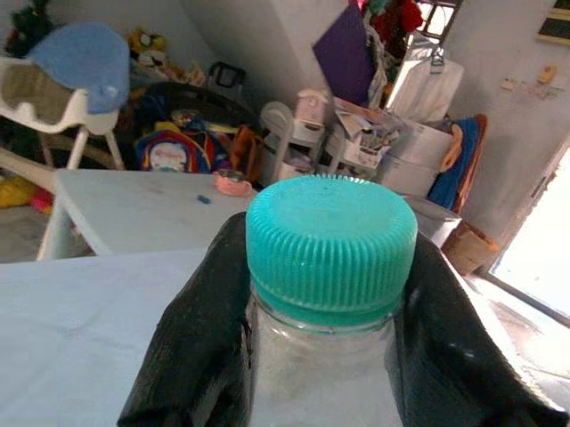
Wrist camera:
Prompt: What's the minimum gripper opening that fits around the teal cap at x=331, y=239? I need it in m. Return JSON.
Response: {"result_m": 0.030}

